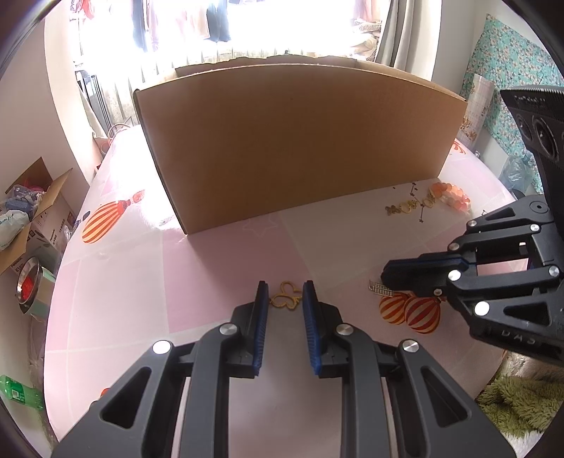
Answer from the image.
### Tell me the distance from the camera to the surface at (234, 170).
5.2 inches from the camera.

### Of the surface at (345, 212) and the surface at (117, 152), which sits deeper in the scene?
The surface at (117, 152).

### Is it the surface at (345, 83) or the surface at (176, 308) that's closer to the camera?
The surface at (345, 83) is nearer.

